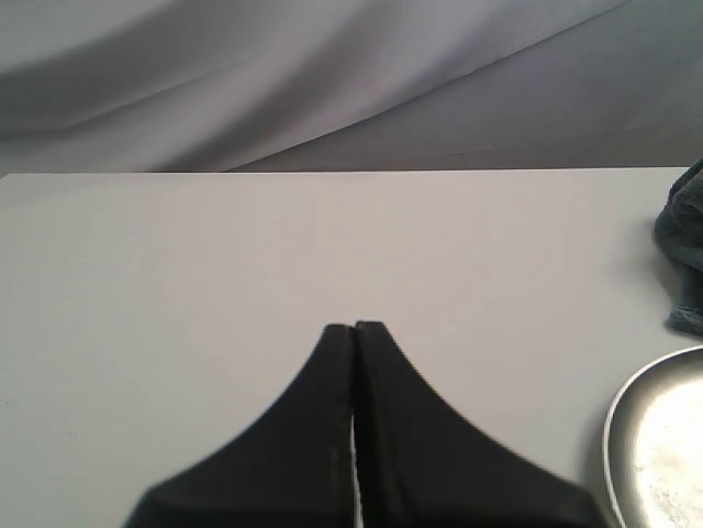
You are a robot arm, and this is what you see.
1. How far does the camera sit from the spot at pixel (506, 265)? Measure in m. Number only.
0.483
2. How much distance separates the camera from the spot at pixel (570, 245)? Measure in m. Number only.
0.502
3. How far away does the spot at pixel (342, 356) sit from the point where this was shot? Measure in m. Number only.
0.099
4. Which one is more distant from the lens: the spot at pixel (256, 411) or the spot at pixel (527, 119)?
spot at pixel (527, 119)
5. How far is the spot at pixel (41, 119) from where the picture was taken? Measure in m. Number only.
1.149
